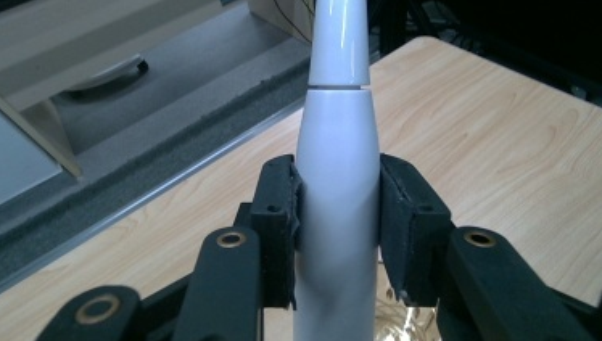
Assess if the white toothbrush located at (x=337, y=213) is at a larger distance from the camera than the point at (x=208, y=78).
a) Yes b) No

b) No

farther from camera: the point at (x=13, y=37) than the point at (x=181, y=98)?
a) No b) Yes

a) No

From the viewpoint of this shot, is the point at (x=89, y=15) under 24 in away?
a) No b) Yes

a) No

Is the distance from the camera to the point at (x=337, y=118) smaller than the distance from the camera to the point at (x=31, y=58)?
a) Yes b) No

a) Yes

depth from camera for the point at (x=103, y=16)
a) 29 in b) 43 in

b) 43 in

